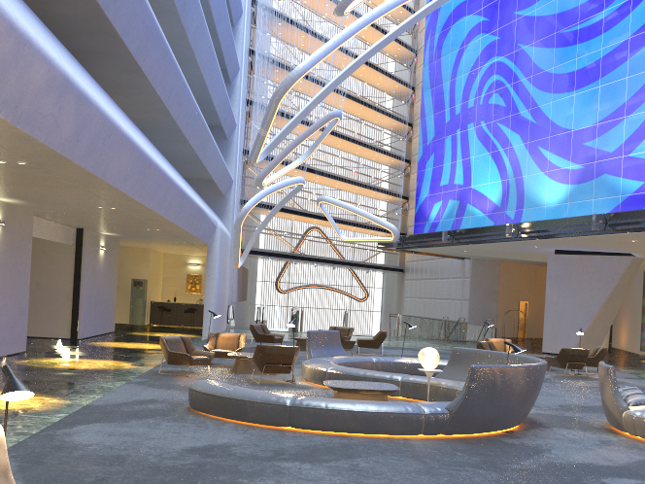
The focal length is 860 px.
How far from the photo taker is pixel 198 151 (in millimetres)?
27314

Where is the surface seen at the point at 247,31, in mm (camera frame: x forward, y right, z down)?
(43192, -3700, -10321)

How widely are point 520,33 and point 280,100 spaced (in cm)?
1404

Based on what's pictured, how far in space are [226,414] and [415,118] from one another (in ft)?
168

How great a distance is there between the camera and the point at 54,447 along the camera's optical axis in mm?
9117

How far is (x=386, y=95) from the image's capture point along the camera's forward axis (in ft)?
191

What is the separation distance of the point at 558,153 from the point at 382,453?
2351cm

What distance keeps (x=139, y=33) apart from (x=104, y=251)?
14.8 meters

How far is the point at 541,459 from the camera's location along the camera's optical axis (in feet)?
32.8

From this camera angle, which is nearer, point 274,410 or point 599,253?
point 274,410

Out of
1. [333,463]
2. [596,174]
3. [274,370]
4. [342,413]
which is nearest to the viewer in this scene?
[333,463]

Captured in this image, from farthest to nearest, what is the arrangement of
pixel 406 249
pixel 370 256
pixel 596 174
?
pixel 370 256
pixel 406 249
pixel 596 174

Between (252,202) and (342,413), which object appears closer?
(342,413)

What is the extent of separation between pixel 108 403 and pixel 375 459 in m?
4.97

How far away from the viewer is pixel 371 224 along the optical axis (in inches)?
2235

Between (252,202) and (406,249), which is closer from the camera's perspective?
(252,202)

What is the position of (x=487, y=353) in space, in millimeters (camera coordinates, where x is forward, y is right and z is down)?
(14944, 2883, 1947)

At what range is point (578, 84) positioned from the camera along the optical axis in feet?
100

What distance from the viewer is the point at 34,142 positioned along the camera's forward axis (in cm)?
1064

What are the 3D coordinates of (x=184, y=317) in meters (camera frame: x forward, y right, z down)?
(38.98, -6.27, 3.42)

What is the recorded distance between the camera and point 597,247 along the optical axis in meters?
31.9

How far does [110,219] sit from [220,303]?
42.2ft

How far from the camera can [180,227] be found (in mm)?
24342
